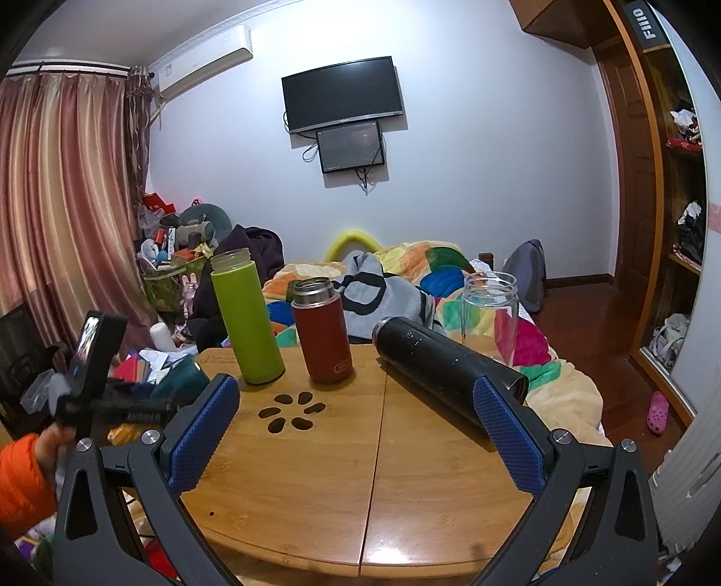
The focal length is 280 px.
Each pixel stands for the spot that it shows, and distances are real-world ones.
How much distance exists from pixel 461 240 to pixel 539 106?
1.20 m

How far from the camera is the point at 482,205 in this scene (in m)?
1.63

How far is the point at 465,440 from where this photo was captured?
222 millimetres

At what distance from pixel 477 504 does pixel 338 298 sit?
0.26 metres

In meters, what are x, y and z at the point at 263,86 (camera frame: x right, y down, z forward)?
(-0.631, -1.487, 1.444)

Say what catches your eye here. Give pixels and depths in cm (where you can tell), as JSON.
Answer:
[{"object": "clear jar", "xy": [489, 311]}, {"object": "teal cup", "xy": [181, 379], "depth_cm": 26.7}, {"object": "red flask", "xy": [322, 332], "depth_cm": 31.8}, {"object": "green bottle", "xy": [247, 325], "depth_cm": 33.3}]

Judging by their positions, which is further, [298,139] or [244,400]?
[298,139]

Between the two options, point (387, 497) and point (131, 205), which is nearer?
point (387, 497)

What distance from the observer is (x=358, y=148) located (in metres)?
1.54

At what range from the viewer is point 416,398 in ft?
0.96

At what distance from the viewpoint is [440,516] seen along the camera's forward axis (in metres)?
0.15

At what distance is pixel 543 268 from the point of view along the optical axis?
150.3 centimetres

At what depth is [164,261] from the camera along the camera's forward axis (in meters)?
1.63

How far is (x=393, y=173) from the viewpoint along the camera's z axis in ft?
5.35

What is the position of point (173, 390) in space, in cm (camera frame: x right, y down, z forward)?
(-20.7, 10.3, 25.9)

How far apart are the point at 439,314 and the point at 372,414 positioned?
16.85 inches

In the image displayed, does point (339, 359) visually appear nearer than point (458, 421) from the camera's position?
No

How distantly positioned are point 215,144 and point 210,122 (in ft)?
0.66
